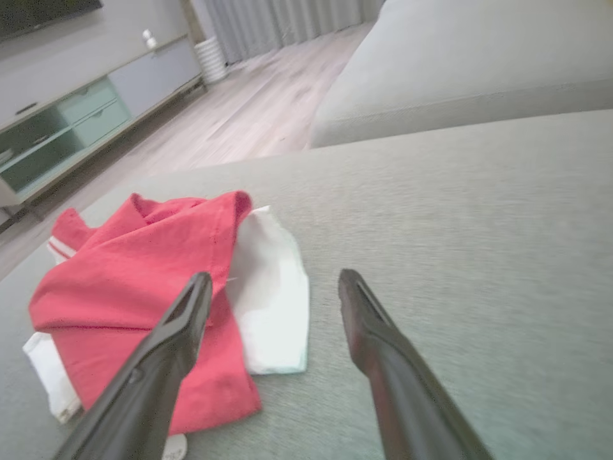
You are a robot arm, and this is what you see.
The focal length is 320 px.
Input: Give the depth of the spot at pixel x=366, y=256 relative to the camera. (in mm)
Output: 228
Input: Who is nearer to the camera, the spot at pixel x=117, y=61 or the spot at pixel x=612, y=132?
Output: spot at pixel x=612, y=132
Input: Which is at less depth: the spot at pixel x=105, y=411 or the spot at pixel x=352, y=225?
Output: spot at pixel x=105, y=411
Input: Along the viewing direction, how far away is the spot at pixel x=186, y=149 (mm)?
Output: 1877
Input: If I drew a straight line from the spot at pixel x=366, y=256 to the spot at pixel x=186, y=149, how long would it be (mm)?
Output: 1888
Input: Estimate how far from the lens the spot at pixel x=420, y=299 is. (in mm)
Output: 191
